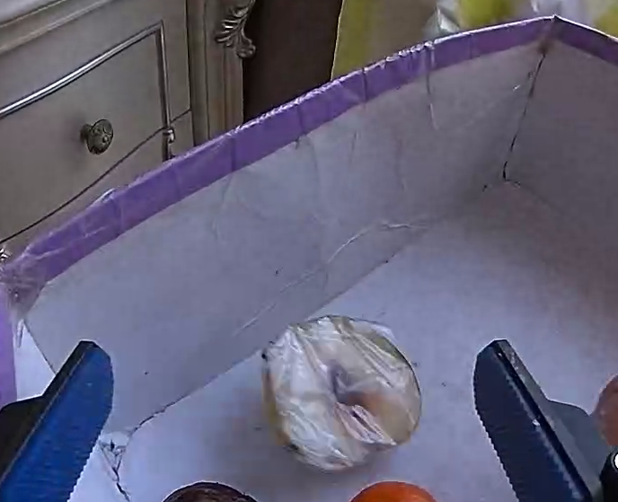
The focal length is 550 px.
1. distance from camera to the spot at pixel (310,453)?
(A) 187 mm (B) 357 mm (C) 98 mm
(A) 187 mm
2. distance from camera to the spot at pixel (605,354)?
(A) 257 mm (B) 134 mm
(A) 257 mm
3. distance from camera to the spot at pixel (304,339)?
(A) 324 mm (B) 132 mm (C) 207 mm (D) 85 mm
(C) 207 mm
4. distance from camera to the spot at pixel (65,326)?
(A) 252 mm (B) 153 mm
(B) 153 mm
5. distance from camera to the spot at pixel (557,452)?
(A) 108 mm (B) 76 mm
(B) 76 mm
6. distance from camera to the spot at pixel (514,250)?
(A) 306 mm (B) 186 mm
(A) 306 mm
